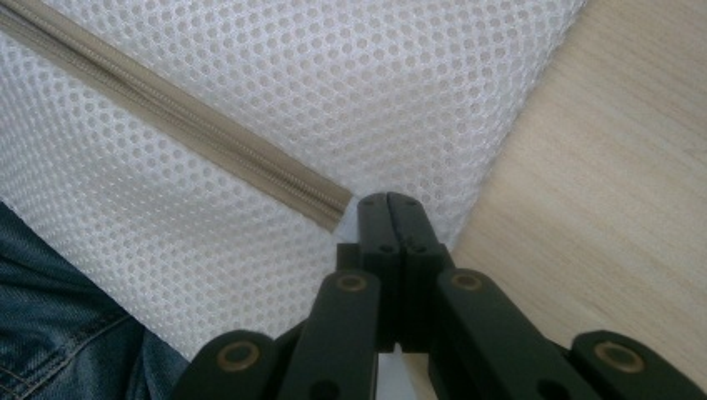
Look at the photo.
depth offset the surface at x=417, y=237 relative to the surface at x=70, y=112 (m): -0.03
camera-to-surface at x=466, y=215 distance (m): 0.11
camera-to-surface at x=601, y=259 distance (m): 0.10
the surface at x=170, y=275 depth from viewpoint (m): 0.10
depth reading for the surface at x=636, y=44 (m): 0.10
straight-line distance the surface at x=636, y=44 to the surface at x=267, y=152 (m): 0.11
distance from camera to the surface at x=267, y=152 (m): 0.10
